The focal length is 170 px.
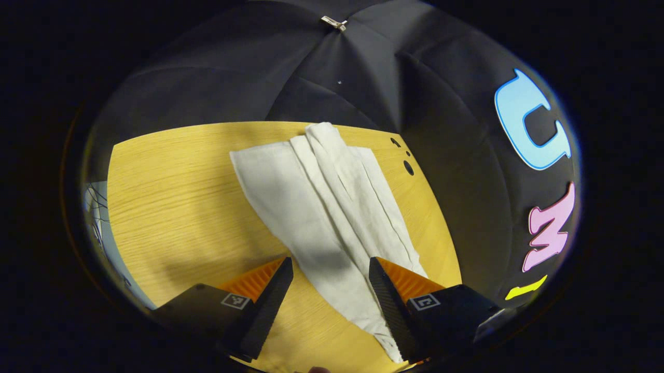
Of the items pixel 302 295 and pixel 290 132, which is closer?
pixel 302 295

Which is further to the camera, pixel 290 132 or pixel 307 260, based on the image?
pixel 290 132

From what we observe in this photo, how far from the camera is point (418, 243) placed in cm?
29.3

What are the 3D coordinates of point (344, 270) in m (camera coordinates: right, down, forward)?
(0.014, 0.098, 0.157)

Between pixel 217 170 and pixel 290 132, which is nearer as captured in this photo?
pixel 217 170

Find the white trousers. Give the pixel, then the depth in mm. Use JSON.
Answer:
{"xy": [321, 207], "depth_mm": 176}

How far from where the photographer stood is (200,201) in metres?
0.104

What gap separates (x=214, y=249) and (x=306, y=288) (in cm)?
9.1

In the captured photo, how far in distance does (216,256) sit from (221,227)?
0.090 ft

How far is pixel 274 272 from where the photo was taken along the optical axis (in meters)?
0.100

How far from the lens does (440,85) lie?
0.314 meters

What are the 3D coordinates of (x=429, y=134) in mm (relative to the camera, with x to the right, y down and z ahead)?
(319, -204, 447)

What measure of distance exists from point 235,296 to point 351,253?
136mm

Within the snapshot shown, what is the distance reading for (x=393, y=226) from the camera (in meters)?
0.241

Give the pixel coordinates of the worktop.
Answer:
(176,207)

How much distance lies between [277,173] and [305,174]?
34 mm

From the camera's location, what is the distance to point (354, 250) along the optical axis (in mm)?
174

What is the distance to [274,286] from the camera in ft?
0.279

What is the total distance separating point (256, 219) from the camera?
13.2 cm
